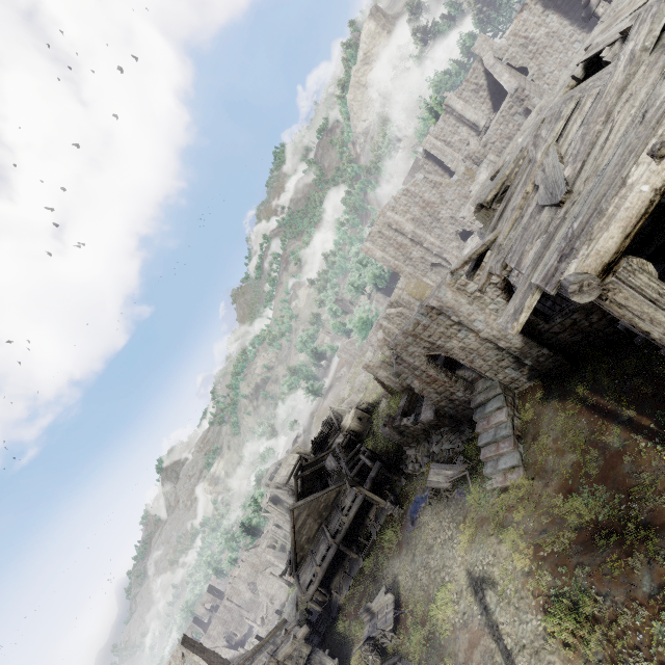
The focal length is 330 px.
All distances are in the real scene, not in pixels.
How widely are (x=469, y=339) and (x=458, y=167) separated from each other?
91.5ft

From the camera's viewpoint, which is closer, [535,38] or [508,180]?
[508,180]

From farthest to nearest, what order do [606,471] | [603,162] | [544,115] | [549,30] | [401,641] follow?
[549,30]
[401,641]
[606,471]
[544,115]
[603,162]

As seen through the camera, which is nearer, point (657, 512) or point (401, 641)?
point (657, 512)

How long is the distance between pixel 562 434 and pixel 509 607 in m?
7.35

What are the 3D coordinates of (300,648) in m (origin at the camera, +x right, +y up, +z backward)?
(-2.00, -19.97, -20.98)

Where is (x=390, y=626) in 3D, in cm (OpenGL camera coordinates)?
(305, -1550, -1756)

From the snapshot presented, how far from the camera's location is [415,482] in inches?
987

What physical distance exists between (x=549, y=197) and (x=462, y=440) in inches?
804

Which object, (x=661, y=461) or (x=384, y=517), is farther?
(x=384, y=517)

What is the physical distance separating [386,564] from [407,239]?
100 feet

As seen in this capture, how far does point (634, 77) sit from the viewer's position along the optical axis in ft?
12.1

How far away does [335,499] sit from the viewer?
1138 inches

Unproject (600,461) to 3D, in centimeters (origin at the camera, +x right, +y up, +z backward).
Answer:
(1054, -510, -1310)

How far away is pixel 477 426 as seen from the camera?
771 inches

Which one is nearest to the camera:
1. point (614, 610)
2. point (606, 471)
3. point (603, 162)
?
point (603, 162)

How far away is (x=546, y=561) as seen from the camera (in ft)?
40.9

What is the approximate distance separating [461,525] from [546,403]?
7.69 meters

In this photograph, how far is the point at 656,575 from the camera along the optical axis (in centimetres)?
930

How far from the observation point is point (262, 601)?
6700 centimetres

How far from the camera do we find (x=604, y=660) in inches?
366

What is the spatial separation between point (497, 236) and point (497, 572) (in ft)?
48.0

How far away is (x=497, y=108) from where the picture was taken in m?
32.4
